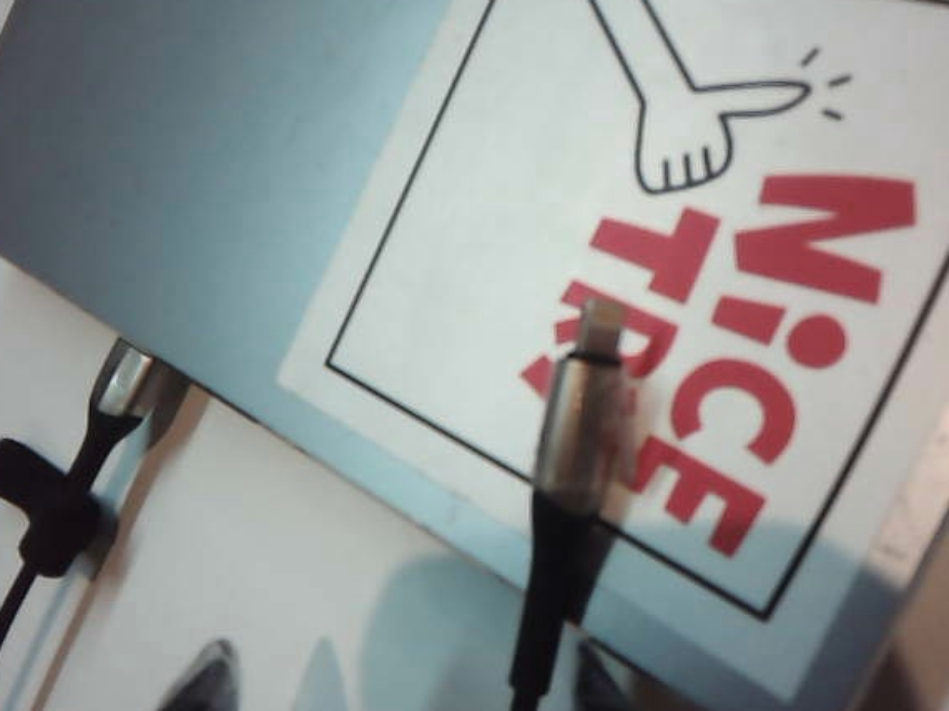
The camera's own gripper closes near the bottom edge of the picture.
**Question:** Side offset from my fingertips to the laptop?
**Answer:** 12 millimeters left or so.

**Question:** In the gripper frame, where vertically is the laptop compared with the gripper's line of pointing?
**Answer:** Estimate: 44 millimeters up.

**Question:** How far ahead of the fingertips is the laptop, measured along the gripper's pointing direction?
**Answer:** About 63 millimeters along the axis.

